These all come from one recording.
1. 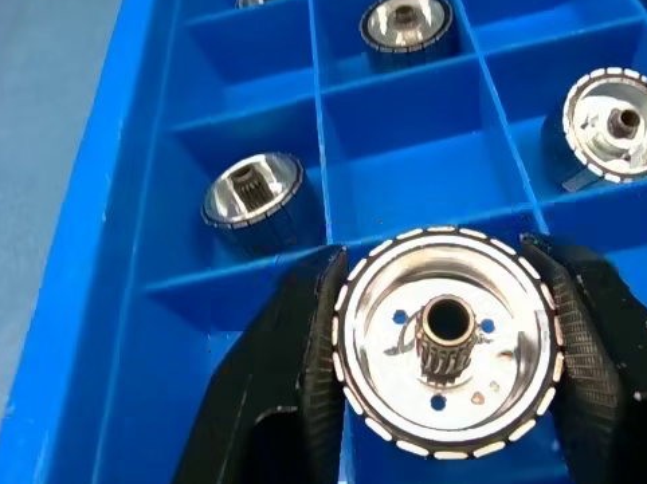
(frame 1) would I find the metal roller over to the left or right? right
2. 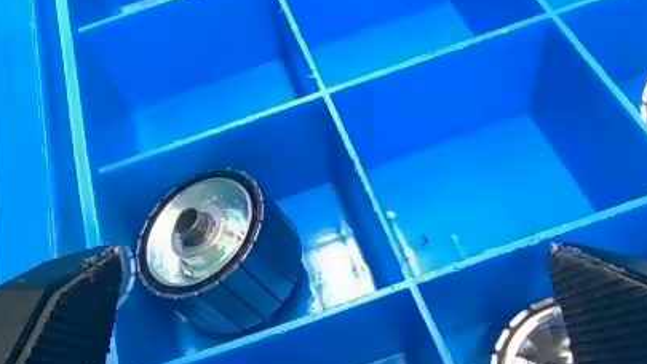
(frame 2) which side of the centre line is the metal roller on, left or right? left
